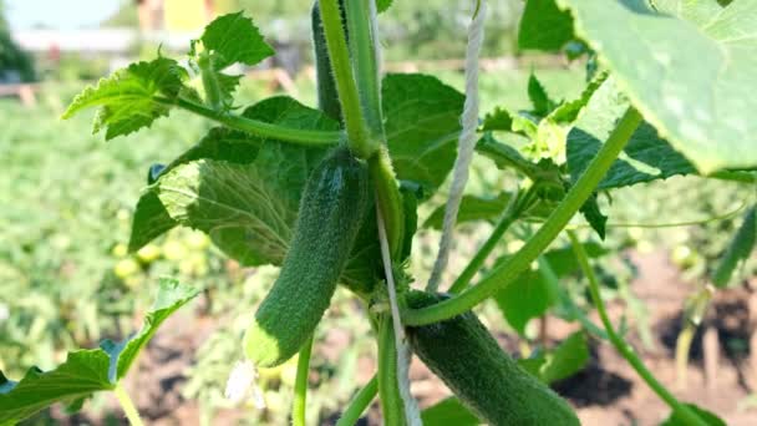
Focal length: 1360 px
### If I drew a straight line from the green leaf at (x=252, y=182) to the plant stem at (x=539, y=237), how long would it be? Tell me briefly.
That's roughly 166 millimetres.

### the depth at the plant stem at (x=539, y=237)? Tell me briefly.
It's roughly 585 millimetres from the lens.

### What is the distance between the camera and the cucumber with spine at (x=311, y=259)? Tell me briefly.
The cucumber with spine at (x=311, y=259) sits about 582 millimetres away.

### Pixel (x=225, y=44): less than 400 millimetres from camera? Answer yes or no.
no

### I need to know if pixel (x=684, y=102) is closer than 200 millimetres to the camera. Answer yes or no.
no

